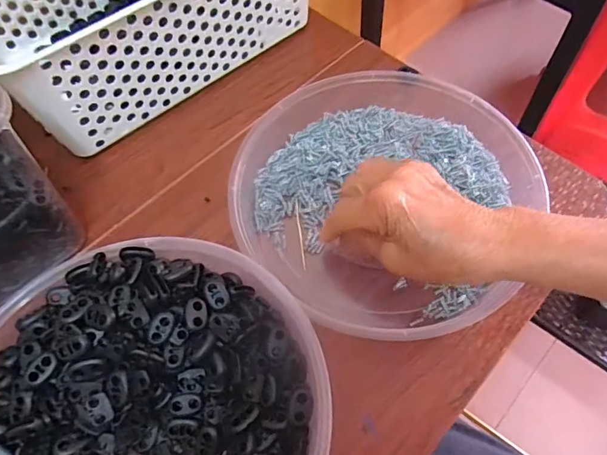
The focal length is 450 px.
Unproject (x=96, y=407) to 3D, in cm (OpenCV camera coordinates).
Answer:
(-11.8, 10.4, 27.0)

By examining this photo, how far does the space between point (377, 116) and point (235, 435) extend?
0.284 metres

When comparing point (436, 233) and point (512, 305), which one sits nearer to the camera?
point (436, 233)

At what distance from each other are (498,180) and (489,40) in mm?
1287

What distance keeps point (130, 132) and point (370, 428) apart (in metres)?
0.316

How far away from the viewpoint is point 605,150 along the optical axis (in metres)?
0.819

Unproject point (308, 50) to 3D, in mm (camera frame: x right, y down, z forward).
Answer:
(6, -181, 462)

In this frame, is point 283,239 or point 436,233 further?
point 283,239

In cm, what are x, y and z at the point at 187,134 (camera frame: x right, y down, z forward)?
(-10.4, -8.5, 42.1)

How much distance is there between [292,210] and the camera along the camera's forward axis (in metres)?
0.367

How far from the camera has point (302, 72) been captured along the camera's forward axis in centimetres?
45.3

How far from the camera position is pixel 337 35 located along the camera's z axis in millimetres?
466

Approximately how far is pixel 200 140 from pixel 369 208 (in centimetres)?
21.0

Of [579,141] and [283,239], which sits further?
[579,141]

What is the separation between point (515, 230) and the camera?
0.251 metres

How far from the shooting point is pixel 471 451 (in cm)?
36.3

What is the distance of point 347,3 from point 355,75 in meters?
0.523

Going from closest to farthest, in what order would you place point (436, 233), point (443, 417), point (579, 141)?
point (436, 233) < point (443, 417) < point (579, 141)

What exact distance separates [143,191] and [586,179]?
0.376 meters

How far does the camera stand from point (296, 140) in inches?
15.70

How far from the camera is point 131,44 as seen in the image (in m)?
0.354

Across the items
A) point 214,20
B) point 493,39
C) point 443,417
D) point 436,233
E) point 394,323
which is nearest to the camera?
point 436,233

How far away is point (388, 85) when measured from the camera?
41.6 cm
